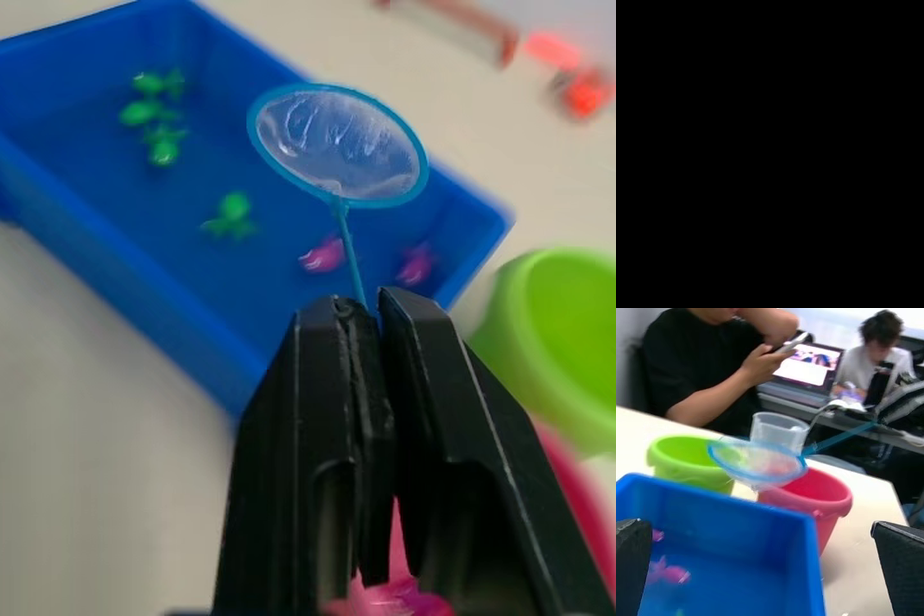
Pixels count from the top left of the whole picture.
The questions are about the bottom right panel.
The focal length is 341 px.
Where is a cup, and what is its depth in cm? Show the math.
Location: (777, 430)
Edges: (752, 423), (805, 439)
Size in the image = √((805 - 752)² + (439 - 423)²) = 55 px
Physical size ≈ 9.0 cm
Depth = focal length · physical size / size in the image = 341 · 9.0 / 55 = 55.8 cm
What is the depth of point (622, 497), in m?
0.329
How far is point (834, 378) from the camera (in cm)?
134.6
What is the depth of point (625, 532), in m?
0.078
